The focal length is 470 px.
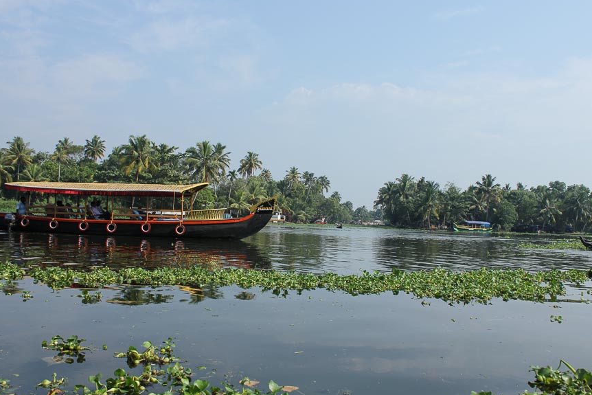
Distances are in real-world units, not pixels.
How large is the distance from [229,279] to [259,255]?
8.80 m

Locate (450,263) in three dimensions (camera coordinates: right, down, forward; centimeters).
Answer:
(678, 291, 2065)

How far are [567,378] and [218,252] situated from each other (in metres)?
17.6

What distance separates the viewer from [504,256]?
2598 centimetres

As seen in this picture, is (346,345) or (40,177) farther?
(40,177)

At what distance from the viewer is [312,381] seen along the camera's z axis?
18.4 feet

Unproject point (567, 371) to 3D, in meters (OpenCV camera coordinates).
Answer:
(3.66, 2.34, 6.31)

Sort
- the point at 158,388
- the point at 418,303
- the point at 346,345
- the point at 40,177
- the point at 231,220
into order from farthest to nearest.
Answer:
the point at 40,177 → the point at 231,220 → the point at 418,303 → the point at 346,345 → the point at 158,388

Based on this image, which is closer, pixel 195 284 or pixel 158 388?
pixel 158 388

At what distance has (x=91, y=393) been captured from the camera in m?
4.71

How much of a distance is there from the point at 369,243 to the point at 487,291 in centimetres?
2444

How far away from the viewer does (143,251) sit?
20567 mm

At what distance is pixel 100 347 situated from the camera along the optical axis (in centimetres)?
650

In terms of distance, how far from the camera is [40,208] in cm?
2863

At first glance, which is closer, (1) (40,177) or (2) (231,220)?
(2) (231,220)

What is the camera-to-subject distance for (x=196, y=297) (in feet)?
33.5

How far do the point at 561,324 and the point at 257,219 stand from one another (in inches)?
822

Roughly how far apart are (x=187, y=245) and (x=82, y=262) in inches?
351

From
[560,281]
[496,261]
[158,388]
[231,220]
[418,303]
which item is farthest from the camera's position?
[231,220]

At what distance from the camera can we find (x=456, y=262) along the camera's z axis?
21072 mm

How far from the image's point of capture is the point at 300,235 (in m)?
45.1

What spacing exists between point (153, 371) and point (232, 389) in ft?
3.89

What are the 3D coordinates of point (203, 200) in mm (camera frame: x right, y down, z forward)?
(-12842, 410, 65456)
